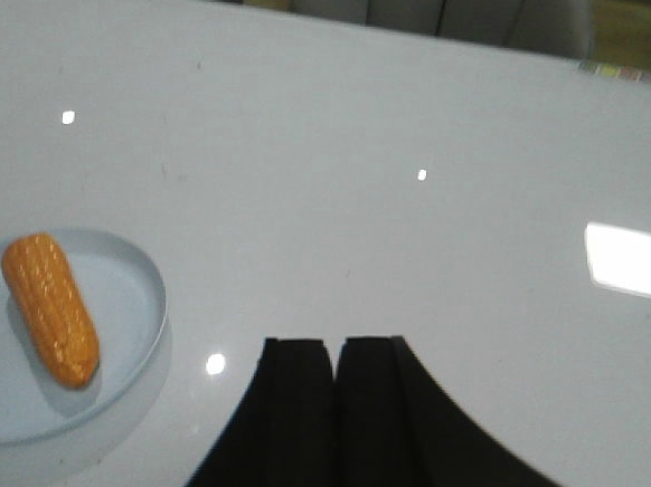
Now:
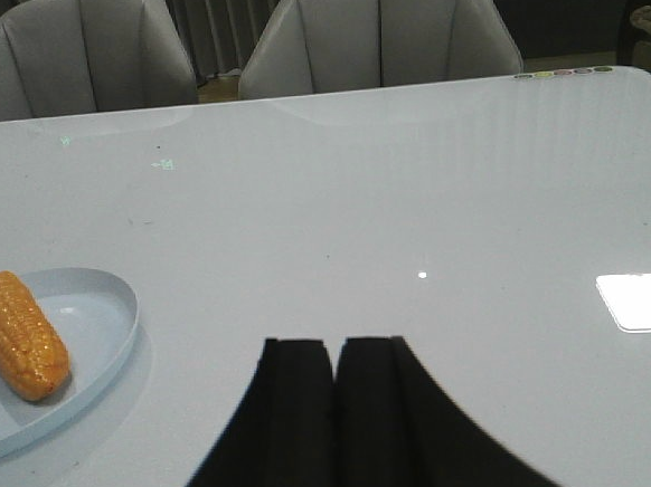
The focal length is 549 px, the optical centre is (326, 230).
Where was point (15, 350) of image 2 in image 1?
[54, 341]
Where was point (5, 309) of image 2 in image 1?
[45, 290]
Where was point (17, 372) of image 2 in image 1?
[54, 363]
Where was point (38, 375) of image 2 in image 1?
[73, 371]
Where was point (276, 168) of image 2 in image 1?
[315, 135]
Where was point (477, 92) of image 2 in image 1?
[535, 79]
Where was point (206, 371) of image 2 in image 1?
[222, 384]
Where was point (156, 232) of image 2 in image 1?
[187, 194]
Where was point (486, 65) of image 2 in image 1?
[553, 39]
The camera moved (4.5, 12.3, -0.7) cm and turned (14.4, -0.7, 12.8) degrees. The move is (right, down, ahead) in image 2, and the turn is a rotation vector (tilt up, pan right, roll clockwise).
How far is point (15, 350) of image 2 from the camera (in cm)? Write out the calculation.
Match in image 1: (54, 341)
Lens distortion: small
With the camera's turn undone = (54, 341) rotated by (-14.4, 0.7, -12.8) degrees = (85, 559)
Parallax in y = 559 − 350 = 209 px
Pixels from centre = 559 − 230 = 329 px
Depth = (focal length × move down − pixels from centre × move ahead) / parallax = (549 × 12.3 − 329 × (-0.7)) / 209 = (6752.7 − (-230.3)) / 209 = 6983 / 209 = 33.4 cm
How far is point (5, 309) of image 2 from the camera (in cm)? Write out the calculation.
Match in image 1: (45, 290)
Lens distortion: small
With the camera's turn undone = (45, 290) rotated by (-14.4, 0.7, -12.8) degrees = (70, 501)
Parallax in y = 501 − 309 = 192 px
Pixels from centre = 501 − 230 = 271 px
Depth = (focal length × move down − pixels from centre × move ahead) / parallax = (549 × 12.3 − 271 × (-0.7)) / 192 = (6752.7 − (-189.7)) / 192 = 6942.4 / 192 = 36.2 cm
